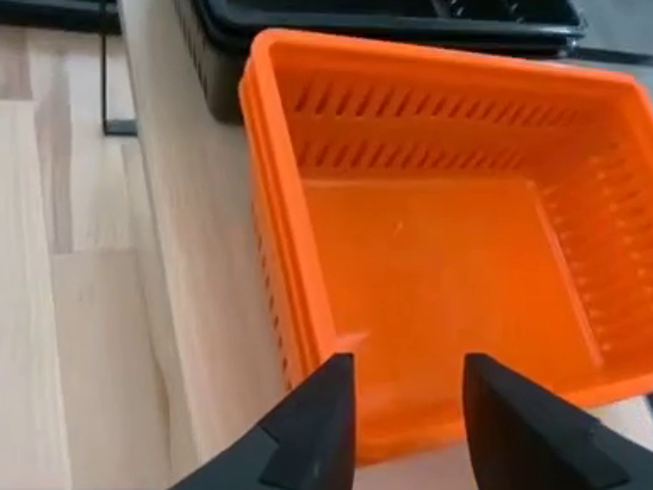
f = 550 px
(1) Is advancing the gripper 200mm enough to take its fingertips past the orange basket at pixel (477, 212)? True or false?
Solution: True.
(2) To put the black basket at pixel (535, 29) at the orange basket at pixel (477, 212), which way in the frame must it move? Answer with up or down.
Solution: Down.
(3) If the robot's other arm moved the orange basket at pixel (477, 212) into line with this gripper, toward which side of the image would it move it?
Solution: Left.
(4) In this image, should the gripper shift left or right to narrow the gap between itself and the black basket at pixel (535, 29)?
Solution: Right.
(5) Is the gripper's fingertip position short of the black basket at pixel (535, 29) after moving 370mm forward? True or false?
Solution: False.
